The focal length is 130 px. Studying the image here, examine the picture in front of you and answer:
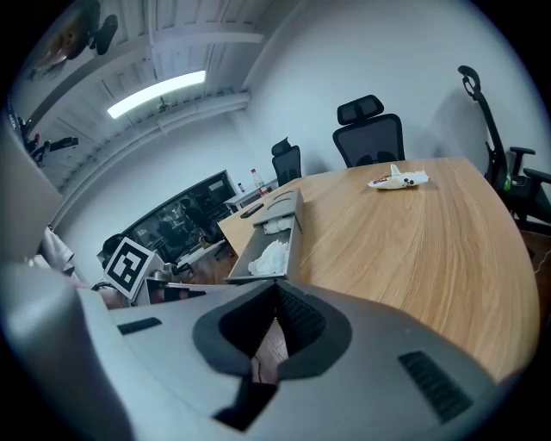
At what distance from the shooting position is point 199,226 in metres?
1.945

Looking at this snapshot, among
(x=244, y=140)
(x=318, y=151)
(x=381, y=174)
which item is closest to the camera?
(x=381, y=174)

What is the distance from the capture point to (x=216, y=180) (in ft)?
8.994

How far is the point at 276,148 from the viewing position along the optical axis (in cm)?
168.5

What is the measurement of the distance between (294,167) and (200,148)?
7.273 feet

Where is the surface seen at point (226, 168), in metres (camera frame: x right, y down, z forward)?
(-1.094, -1.154, 2.736)

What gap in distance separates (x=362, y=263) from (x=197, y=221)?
219.9 cm

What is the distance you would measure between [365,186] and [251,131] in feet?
9.630

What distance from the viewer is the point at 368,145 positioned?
0.786 meters

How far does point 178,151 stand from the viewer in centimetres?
218.3

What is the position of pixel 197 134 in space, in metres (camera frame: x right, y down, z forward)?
(-1.693, -1.846, 2.302)

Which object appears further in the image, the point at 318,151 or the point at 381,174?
the point at 318,151

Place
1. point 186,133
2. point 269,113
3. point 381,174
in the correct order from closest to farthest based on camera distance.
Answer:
point 381,174 < point 269,113 < point 186,133

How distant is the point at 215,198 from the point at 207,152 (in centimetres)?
105.4

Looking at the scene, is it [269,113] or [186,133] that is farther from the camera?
[186,133]

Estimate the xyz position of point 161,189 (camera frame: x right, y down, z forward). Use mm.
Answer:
(-2338, -608, 2145)

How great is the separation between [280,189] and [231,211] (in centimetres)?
208.2

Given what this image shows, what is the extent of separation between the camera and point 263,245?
0.325 metres

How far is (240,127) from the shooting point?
2549mm

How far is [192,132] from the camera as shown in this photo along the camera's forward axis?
2239 mm

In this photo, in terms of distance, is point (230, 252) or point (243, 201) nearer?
point (243, 201)

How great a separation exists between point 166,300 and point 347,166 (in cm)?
120.9

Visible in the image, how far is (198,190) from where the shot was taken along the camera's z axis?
2587 mm
